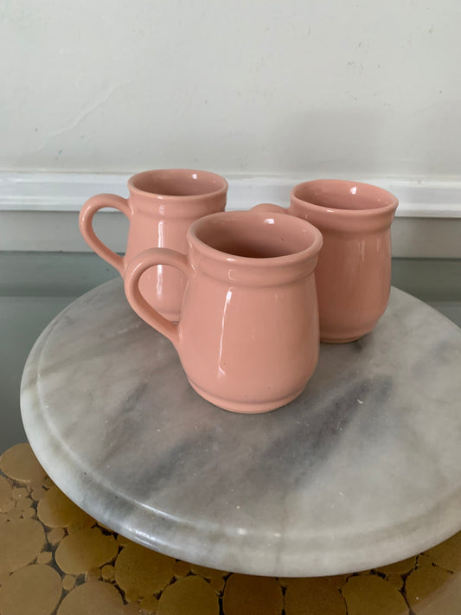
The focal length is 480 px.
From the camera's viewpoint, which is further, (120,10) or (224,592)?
(120,10)

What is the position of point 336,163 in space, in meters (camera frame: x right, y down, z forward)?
(0.14, -0.19, 0.64)

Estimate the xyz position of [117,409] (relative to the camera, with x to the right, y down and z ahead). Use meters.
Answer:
(-0.08, 0.07, 0.34)

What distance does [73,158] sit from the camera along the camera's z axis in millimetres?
629

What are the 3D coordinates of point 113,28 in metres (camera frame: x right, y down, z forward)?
(-0.13, -0.32, 0.55)

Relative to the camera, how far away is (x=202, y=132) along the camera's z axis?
2.01ft

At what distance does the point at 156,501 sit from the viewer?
0.91ft

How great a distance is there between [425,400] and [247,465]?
0.15 metres

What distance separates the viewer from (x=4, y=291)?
2.16 feet

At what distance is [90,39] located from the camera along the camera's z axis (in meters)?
0.55

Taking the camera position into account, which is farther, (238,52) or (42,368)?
(238,52)

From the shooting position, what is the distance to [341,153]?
0.63 meters

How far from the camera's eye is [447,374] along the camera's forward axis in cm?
39

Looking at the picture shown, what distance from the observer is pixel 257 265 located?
0.27 metres

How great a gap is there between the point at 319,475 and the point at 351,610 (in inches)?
3.2

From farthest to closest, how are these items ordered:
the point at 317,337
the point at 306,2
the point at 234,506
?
1. the point at 306,2
2. the point at 317,337
3. the point at 234,506

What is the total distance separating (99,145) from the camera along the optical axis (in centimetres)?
62

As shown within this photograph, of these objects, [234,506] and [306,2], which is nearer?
[234,506]

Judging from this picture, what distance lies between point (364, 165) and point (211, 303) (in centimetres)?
44

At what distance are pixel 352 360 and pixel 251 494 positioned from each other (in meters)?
0.16

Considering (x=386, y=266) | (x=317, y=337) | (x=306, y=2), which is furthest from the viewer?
(x=306, y=2)

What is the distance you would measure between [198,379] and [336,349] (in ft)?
0.48

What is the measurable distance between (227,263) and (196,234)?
0.05 meters
